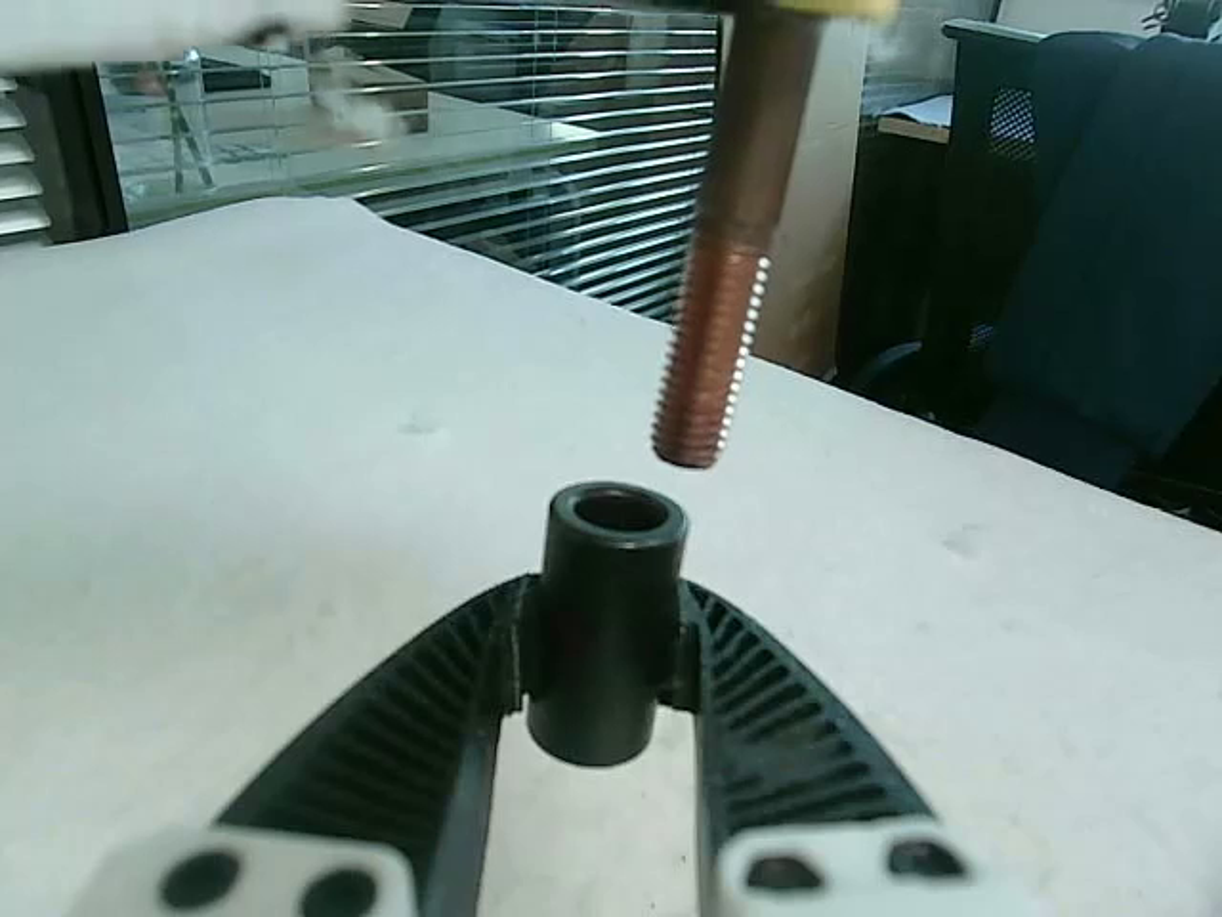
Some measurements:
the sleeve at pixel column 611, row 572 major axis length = 1.7in.
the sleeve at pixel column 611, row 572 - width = 0.9in.
